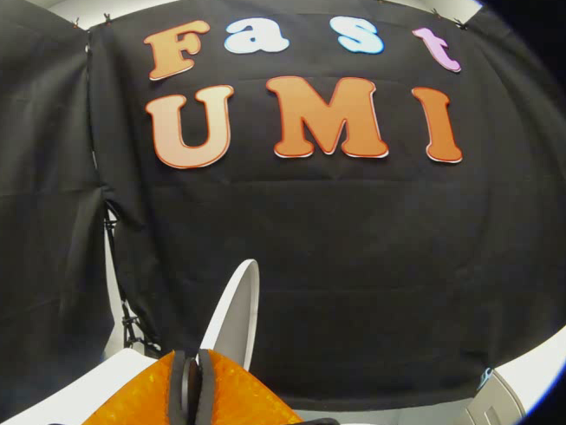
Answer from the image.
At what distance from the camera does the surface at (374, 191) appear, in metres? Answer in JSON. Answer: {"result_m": 0.972}
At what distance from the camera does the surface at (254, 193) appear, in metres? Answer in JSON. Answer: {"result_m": 1.011}
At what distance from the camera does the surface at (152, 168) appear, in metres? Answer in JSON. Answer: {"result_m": 1.066}
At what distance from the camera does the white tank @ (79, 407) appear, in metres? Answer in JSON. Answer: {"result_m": 0.233}
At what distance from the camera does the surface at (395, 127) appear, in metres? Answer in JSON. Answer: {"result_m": 0.953}
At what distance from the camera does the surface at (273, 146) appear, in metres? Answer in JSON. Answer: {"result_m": 0.988}
